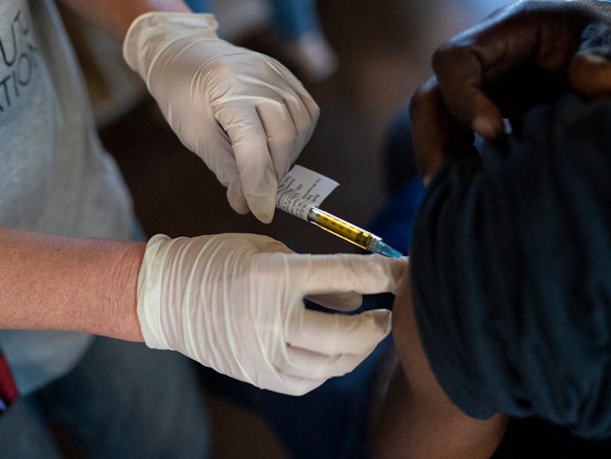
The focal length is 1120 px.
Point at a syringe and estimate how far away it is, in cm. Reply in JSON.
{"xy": [350, 232], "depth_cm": 78.2}
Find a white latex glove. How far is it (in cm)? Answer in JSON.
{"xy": [260, 306], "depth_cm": 73.4}
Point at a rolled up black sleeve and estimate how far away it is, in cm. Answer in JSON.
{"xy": [548, 269], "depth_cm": 62.6}
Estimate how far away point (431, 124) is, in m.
0.722
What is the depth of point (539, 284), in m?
0.628
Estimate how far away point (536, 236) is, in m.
0.629
